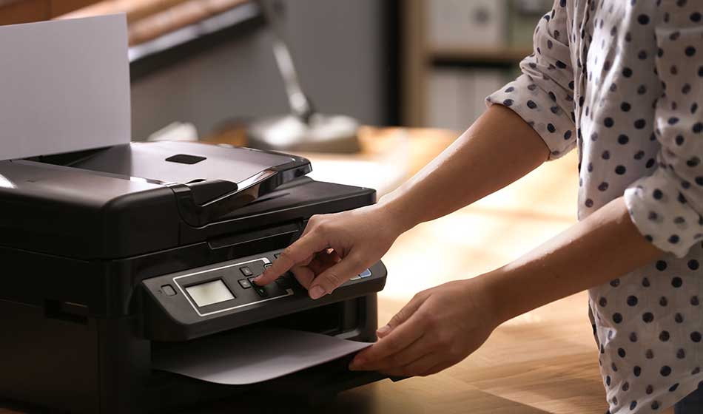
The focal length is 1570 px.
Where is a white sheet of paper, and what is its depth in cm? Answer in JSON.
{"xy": [254, 355], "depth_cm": 147.4}
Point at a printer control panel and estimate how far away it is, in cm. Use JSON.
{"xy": [242, 293], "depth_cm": 144.8}
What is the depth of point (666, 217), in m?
1.303
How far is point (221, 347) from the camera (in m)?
1.498
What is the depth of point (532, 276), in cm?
136.9
